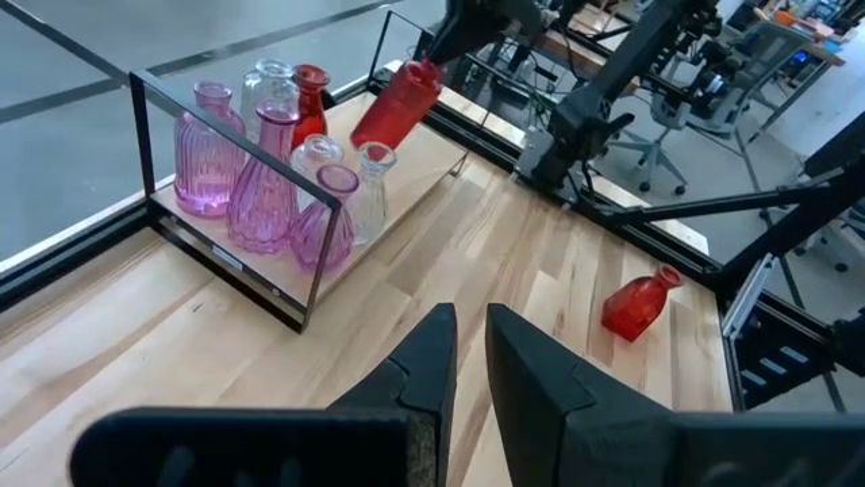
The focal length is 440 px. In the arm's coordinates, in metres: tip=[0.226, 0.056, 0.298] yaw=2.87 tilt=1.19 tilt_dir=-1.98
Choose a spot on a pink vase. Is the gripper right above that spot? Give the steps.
Pink vase: at (262, 207)
Going straight down, the gripper lands: below the picture
Offset right in the picture ≈ -0.108 m
Offset up in the picture ≈ 0.253 m
Picture right, in the arm's axes = (cos(yaw), sin(yaw)) = (cos(2.87), sin(2.87)) = (-0.963, 0.268)
Picture up, in the arm's axes = (-sin(yaw), cos(yaw)) = (-0.268, -0.963)
Move = offset right * picture right + offset up * picture up = -0.108 * (-0.963, 0.268) + 0.253 * (-0.268, -0.963) = (0.036, -0.273) m
Target = tip + move = (0.226, 0.056) + (0.036, -0.273) = (0.262, -0.217) m
Length of the move = sqrt(0.036^2 + (-0.273)^2) = 0.275 m
Lined up (within 0.02 m)? 0.275 >= 0.02, so no
